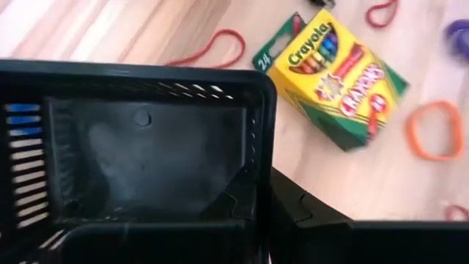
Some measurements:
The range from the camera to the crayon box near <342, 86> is 18.4 cm.
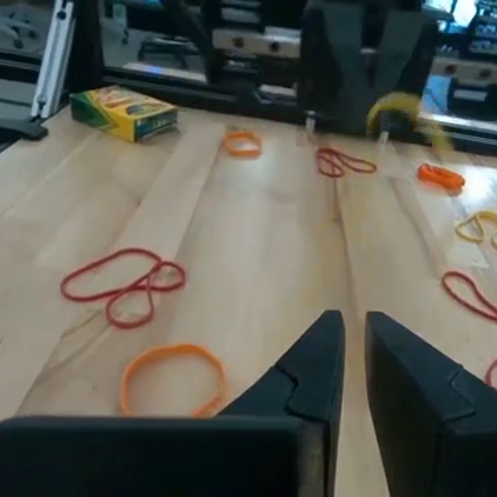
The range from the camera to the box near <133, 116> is 49.2 cm.
